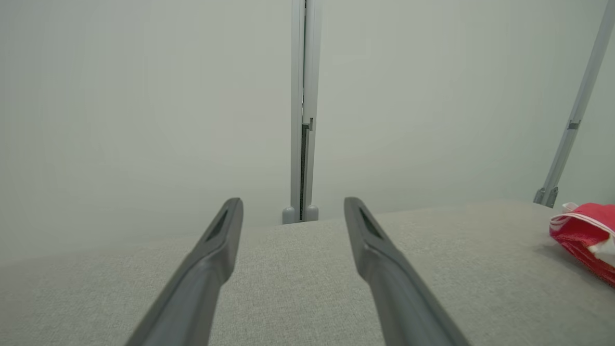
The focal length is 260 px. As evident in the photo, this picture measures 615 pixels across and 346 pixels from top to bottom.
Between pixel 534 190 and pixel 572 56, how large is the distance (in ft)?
1.667

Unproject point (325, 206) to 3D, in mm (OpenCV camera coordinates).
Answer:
(55, 103, 780)

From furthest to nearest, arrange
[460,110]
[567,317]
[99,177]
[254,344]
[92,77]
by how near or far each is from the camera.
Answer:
[460,110] > [99,177] > [92,77] > [567,317] > [254,344]

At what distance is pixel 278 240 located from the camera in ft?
1.259

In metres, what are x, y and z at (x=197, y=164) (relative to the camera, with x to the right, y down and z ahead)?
(-0.280, -0.022, 0.635)

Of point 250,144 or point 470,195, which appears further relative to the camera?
point 470,195

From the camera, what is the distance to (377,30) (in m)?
0.680

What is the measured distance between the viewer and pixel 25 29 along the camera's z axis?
18.07 inches

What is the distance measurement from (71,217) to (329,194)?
0.678 meters

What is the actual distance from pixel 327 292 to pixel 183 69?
562mm

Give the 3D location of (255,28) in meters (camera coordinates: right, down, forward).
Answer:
(-0.122, -0.335, 0.597)

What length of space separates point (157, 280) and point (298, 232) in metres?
0.209

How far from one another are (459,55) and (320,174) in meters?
0.541

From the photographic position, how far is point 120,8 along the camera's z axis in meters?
0.505

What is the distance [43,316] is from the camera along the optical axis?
23.3cm

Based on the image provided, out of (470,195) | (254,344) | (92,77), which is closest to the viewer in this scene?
(254,344)

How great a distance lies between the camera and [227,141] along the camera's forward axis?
2.110 feet

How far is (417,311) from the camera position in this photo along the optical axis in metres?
0.059

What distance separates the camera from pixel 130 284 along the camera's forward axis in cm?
28.1

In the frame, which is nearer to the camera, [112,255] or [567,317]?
[567,317]

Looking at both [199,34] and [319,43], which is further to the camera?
[319,43]

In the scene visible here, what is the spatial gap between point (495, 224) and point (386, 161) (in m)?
0.364

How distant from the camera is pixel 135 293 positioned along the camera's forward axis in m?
0.267
